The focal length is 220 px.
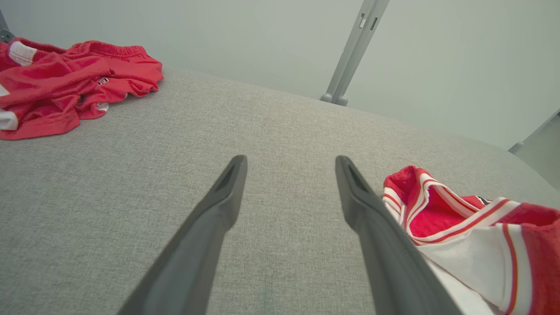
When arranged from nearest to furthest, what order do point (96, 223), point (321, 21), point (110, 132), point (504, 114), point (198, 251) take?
point (198, 251)
point (96, 223)
point (110, 132)
point (321, 21)
point (504, 114)

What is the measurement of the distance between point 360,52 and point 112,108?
0.638m

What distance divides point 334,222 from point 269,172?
0.283 feet

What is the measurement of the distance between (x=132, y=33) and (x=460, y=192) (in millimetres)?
808

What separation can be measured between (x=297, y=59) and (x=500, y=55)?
656 mm

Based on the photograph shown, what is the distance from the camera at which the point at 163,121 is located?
269 millimetres

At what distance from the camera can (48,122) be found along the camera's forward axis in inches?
8.60

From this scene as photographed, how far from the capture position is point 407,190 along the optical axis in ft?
0.878

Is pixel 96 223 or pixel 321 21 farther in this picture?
pixel 321 21

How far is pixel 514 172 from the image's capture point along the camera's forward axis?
16.34 inches

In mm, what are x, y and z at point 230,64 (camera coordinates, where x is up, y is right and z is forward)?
(282, -148, 666)

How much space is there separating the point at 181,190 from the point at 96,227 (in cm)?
6.8

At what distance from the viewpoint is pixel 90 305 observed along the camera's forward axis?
0.143 metres

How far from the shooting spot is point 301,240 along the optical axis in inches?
8.15

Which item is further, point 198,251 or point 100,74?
point 100,74

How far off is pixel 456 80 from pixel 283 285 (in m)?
0.884

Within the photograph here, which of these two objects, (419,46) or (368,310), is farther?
(419,46)

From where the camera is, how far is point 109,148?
0.737 ft

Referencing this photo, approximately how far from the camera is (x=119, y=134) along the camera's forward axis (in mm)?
240

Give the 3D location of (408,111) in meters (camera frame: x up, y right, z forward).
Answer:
(0.169, 0.474, 0.806)

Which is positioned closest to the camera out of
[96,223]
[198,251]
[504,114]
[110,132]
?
[198,251]

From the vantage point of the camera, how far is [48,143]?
21.3 cm

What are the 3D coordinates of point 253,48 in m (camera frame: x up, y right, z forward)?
(0.317, -0.078, 0.639)
